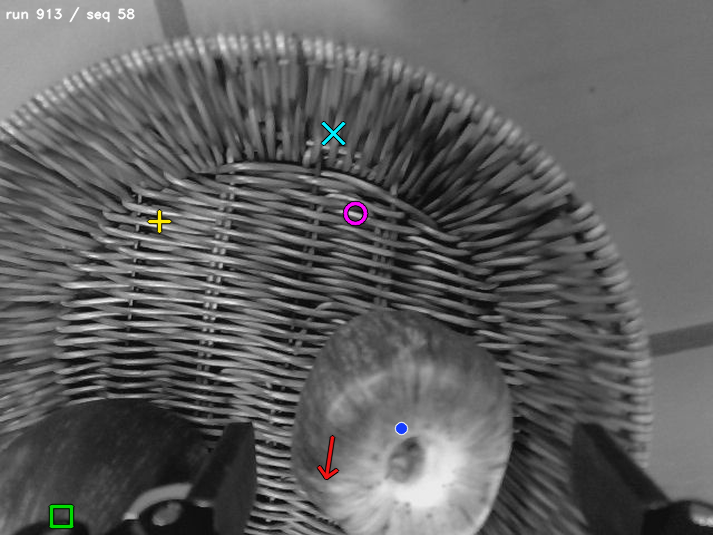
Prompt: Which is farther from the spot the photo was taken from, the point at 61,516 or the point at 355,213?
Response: point at 355,213

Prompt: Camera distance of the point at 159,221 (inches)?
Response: 8.1

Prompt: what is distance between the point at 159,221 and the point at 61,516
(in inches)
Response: 4.2

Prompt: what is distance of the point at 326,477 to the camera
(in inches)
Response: 6.2

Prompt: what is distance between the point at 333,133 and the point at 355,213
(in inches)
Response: 1.3

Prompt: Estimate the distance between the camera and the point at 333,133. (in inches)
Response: 7.2

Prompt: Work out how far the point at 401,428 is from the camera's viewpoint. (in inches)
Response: 6.0

